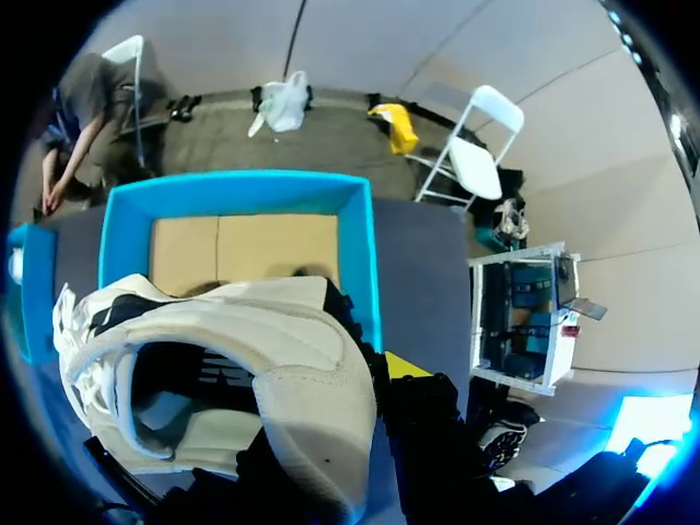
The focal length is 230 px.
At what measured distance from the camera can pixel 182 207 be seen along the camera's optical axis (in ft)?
0.854

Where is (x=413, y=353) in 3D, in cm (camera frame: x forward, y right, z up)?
(44.1, 9.9, -17.3)

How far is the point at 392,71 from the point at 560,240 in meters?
1.871

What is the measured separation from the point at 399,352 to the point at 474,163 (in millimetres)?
1150

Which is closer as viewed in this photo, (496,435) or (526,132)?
(496,435)

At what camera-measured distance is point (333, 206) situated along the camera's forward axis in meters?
0.355

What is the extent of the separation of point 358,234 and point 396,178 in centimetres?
126.1

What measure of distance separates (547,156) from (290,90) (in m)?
1.980

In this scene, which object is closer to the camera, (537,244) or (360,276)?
(360,276)

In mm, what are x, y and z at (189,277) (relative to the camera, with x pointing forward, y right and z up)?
(298, -288, -14)

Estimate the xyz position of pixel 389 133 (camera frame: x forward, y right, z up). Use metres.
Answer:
(1.434, 0.175, 0.961)

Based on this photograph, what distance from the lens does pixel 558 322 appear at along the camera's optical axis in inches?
32.93

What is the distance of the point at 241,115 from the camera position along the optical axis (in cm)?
106.3

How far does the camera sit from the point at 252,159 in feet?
3.574

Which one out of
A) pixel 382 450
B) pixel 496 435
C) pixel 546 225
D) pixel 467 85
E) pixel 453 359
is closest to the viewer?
pixel 382 450

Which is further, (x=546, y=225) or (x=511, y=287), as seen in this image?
(x=546, y=225)

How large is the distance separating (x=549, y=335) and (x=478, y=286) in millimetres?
626

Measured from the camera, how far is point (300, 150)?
119.7cm

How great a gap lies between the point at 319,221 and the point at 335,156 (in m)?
1.074

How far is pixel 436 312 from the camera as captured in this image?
472 mm

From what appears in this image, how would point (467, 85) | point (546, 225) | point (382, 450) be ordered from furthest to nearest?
point (546, 225)
point (467, 85)
point (382, 450)

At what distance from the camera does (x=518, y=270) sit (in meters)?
1.160

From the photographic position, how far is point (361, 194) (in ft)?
0.952
